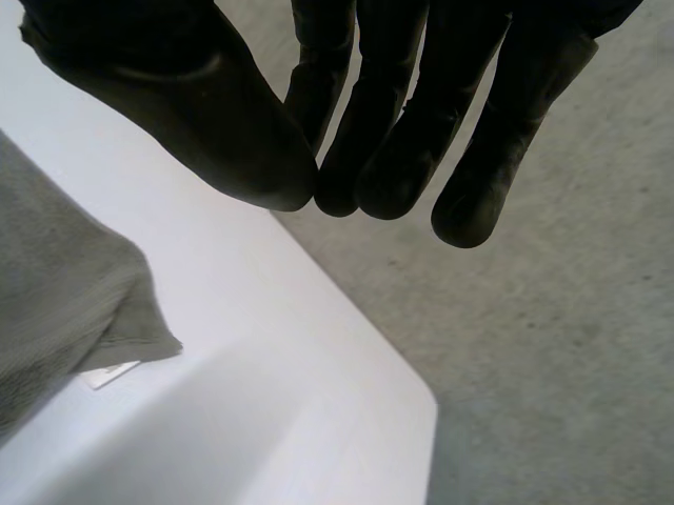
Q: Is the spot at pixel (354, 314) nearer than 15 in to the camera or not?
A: No
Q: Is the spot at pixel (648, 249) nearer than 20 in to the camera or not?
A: No
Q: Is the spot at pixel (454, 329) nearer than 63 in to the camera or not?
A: Yes
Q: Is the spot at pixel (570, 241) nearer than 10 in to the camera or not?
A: No
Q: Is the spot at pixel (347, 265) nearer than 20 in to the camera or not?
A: No
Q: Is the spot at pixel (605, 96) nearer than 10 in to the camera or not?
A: No
